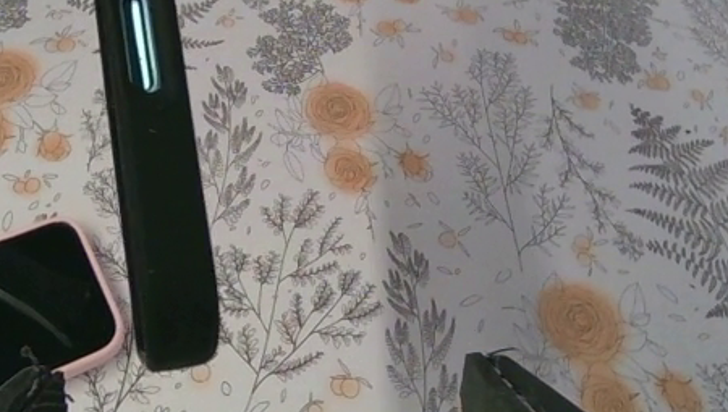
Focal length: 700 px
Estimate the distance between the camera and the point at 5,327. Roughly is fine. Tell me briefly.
The camera is 29 cm from the point at 5,327.
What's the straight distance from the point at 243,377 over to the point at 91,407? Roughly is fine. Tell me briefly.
Roughly 7 cm in a straight line.
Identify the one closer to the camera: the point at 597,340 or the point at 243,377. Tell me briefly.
The point at 243,377, it seems.
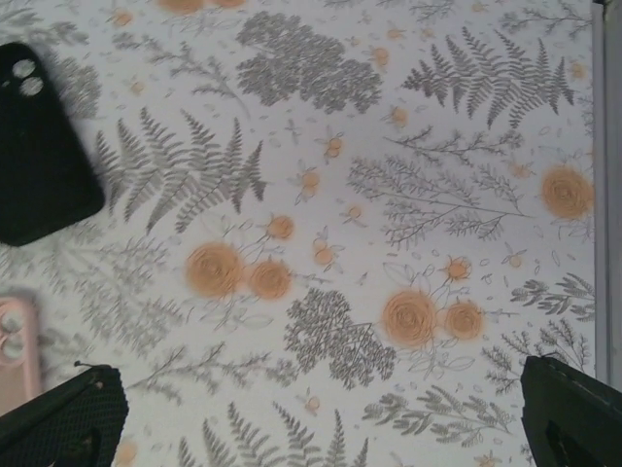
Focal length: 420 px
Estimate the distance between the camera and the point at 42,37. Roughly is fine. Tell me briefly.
The camera is 33 cm from the point at 42,37.
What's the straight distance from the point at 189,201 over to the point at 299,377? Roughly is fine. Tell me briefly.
Roughly 15 cm in a straight line.
